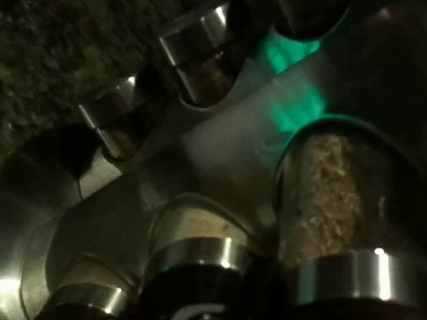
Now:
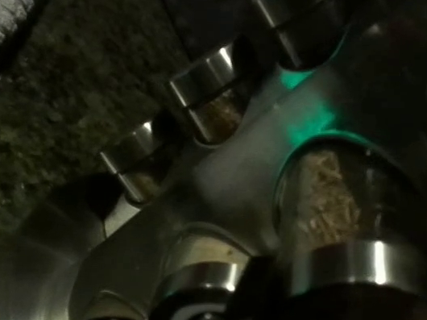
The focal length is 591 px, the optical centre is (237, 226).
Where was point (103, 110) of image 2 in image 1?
[100, 66]
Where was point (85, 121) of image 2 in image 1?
[81, 73]
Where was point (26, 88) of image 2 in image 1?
[25, 30]
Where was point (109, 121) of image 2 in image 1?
[104, 76]
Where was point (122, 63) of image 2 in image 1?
[125, 23]
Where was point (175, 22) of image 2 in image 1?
out of view
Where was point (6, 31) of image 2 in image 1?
out of view
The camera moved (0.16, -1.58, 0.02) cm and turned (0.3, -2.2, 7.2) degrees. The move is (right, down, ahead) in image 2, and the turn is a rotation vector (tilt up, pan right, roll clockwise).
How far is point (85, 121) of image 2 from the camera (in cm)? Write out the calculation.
Same point in image 1: (81, 73)
Lens distortion: small
With the camera's turn undone = (81, 73) rotated by (-0.3, 2.2, -7.2) degrees = (88, 97)
Shift in y = 97 - 121 = -24 px
Pixels from centre = 97 - 226 = -129 px
Depth = (focal length * move down - pixels from centre * move ahead) / shift = (591 * (-1.58) - (-129) * 0.02) / (-24) = (-933.78 - (-2.58)) / (-24) = -931.2 / (-24) = 38.8 cm
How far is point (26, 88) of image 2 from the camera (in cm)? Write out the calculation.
Same point in image 1: (25, 30)
Lens distortion: small
With the camera's turn undone = (25, 30) rotated by (-0.3, 2.2, -7.2) degrees = (28, 62)
Shift in y = 62 - 88 = -26 px
Pixels from centre = 62 - 226 = -164 px
Depth = (focal length * move down - pixels from centre * move ahead) / shift = (591 * (-1.58) - (-164) * 0.02) / (-26) = (-933.78 - (-3.28)) / (-26) = -930.5 / (-26) = 35.8 cm
